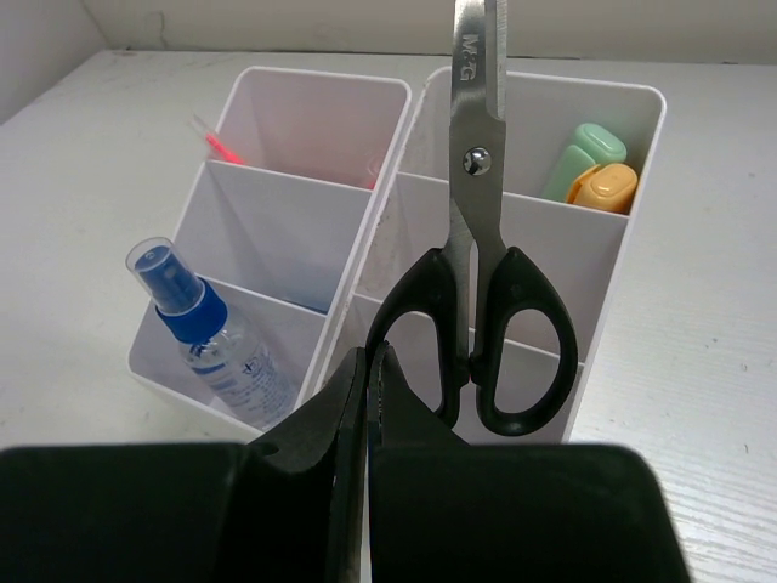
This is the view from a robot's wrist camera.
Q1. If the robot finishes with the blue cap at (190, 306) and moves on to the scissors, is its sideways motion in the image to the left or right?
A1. Right

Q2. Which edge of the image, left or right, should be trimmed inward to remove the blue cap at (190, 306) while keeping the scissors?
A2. Left

